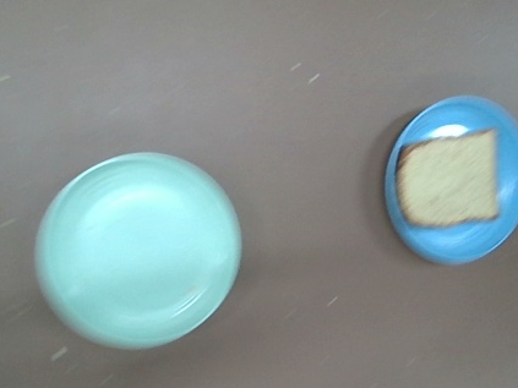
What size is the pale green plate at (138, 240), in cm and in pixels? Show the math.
Actual size ≈ 21.8 cm
Opposite edges: (66, 323), (211, 177)
Apparent size = √((211 - 66)² + (323 - 177)²) = 206 px
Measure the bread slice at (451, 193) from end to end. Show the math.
Actual size ≈ 10.8 cm
Opposite edges: (442, 137), (456, 224)
Apparent size = √((456 - 442)² + (224 - 137)²) = 88 px
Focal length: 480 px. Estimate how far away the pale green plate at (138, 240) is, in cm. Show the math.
Distance = focal length · actual size / apparent size = 480 · 21.8 / 206 = 50.8 cm
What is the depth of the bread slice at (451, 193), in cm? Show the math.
Distance = focal length · actual size / apparent size = 480 · 10.8 / 88 = 58.9 cm
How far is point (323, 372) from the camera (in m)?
0.584
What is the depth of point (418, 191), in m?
0.568
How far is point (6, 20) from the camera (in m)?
0.460
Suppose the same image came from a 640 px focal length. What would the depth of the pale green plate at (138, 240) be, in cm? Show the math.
Distance = focal length · actual size / apparent size = 640 · 21.8 / 206 = 67.7 cm
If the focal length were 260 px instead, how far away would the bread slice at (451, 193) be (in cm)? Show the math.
Distance = focal length · actual size / apparent size = 260 · 10.8 / 88 = 31.9 cm
